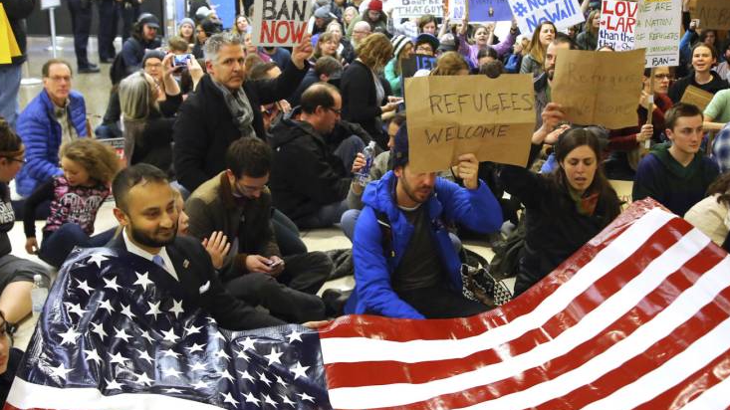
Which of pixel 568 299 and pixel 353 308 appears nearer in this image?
pixel 568 299

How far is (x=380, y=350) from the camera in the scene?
10.6 feet

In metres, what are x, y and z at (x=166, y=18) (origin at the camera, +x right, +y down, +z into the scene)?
(-4.78, -4.50, 20.92)

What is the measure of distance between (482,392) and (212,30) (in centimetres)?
926

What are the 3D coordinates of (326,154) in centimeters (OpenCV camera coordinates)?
(-30, -39, 670)

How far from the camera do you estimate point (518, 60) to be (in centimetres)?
1018

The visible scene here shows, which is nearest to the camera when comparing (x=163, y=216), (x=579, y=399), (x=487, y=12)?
(x=579, y=399)

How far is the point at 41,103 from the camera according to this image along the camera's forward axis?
6575mm

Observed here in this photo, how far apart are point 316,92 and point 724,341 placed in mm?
4182

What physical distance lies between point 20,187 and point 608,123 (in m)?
4.39

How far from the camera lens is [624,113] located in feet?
16.0

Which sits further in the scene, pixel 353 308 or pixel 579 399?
pixel 353 308

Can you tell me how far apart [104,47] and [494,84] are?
14.4 m

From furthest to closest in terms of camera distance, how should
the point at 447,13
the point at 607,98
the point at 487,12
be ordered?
the point at 447,13
the point at 487,12
the point at 607,98

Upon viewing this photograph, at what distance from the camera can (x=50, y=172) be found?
6451mm

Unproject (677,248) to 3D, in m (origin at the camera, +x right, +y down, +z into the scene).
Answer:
(1.20, 0.17, 3.33)

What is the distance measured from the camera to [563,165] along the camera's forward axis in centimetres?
438

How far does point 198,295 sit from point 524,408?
148cm

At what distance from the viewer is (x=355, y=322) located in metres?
3.37

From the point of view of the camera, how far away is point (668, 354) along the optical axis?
9.85 feet

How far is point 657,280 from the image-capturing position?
328 cm

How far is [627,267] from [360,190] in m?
3.38

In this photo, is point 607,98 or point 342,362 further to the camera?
point 607,98
